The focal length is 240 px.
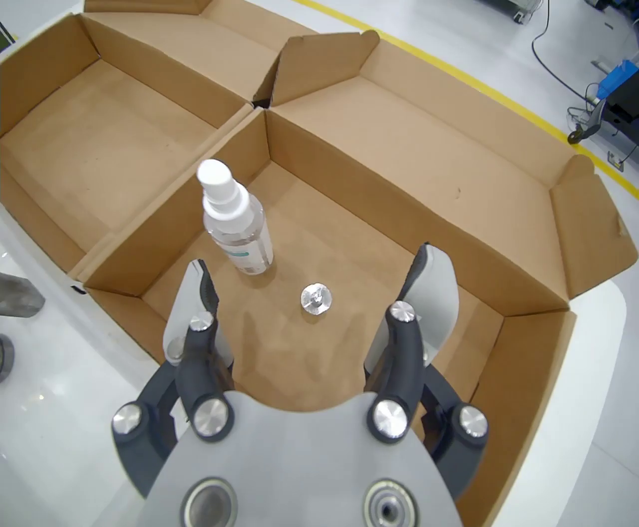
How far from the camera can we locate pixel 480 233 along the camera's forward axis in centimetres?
19.3

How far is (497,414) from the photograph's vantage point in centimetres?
17.6

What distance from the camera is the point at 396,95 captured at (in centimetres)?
32.7

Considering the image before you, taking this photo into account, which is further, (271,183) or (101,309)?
(271,183)

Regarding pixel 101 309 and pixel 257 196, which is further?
pixel 257 196

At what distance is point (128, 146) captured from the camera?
28.0cm

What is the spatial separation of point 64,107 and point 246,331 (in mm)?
388

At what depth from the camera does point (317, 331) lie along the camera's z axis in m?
0.224

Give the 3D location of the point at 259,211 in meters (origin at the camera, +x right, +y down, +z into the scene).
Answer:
(-0.032, -0.026, 0.156)

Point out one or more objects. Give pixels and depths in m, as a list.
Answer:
- bottle [234,225]: 0.142 m

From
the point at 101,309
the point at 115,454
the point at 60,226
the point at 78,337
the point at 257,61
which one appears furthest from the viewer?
the point at 257,61

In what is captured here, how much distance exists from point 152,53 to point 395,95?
305 mm

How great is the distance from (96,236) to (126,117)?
0.164 meters

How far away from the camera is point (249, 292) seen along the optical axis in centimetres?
23.2

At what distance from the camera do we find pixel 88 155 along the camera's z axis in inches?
10.82

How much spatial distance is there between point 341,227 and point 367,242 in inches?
1.27

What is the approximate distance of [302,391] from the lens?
20.7 centimetres

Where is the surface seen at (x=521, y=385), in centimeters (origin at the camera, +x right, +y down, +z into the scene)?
(17.0, 10.6, 17.4)
